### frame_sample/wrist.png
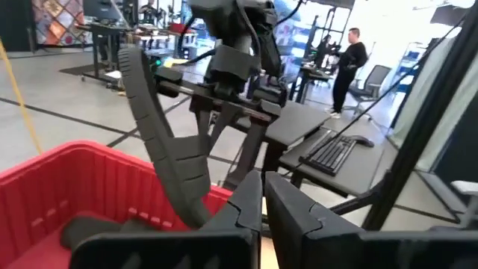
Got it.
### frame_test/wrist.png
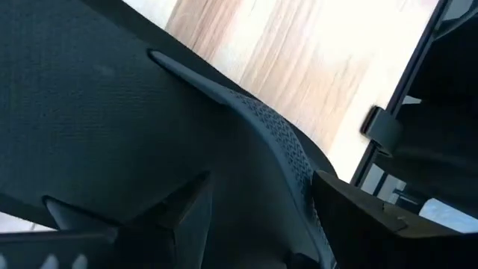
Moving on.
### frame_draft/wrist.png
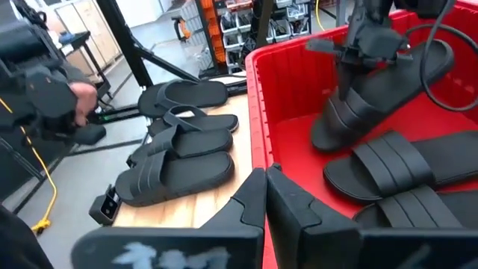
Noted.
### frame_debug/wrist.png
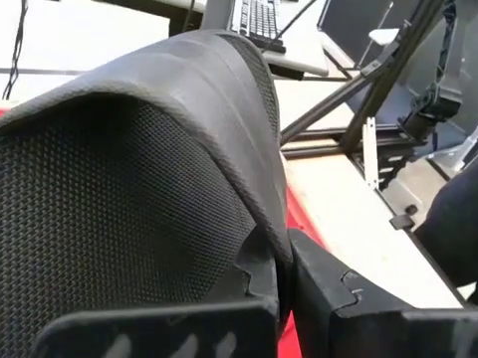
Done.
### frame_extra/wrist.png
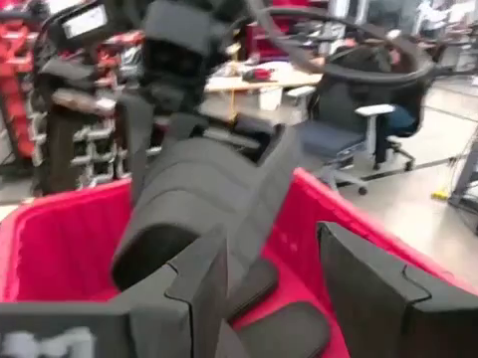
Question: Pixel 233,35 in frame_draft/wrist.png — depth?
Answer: Maybe 2.26 m.

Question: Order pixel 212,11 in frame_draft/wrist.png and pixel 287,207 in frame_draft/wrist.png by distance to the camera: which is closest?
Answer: Pixel 287,207 in frame_draft/wrist.png sits closer.

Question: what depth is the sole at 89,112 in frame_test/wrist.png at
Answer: Roughly 0.10 m.

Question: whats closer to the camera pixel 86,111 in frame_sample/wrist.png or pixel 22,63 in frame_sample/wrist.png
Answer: Pixel 86,111 in frame_sample/wrist.png is nearer.

